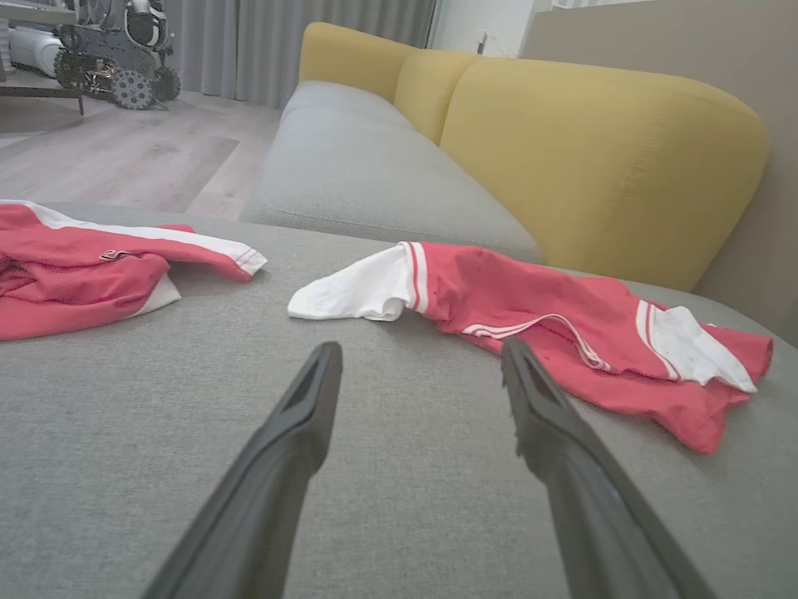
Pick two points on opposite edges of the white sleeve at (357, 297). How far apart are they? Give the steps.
Physical size ≈ 9.0 cm
Opposite edges: (306, 319), (409, 276)
Size in pixels = √((409 − 306)² + (319 − 276)²) = 112 px
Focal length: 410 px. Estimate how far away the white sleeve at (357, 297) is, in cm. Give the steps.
Depth = focal length × physical size ÷ size in pixels = 410 × 9.0 ÷ 112 = 32.9 cm
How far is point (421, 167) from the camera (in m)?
1.004
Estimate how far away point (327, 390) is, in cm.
8.9
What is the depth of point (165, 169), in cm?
156.3
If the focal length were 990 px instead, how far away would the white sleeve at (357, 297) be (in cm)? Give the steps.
Depth = focal length × physical size ÷ size in pixels = 990 × 9.0 ÷ 112 = 79.6 cm
